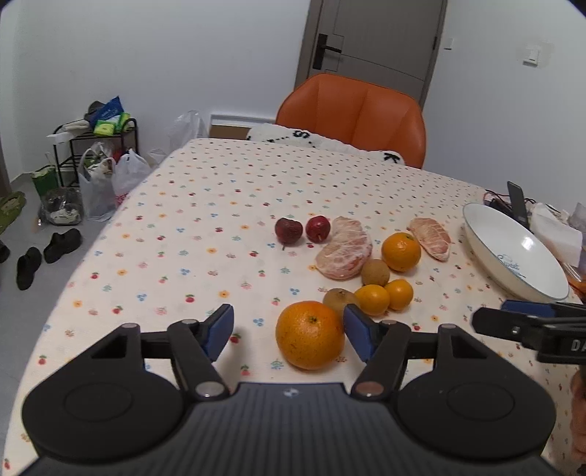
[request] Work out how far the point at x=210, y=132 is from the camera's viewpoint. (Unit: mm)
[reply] The camera is 1503 mm from the point at x=210, y=132.
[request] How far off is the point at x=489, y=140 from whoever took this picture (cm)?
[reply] Maybe 98.6 cm.
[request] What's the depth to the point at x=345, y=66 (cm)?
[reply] Around 136.9 cm.
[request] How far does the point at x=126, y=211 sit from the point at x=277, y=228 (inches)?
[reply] Around 6.6 in.
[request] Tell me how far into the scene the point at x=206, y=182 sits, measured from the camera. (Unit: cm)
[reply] Depth: 32.9 cm.
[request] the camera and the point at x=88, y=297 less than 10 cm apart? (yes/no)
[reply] No
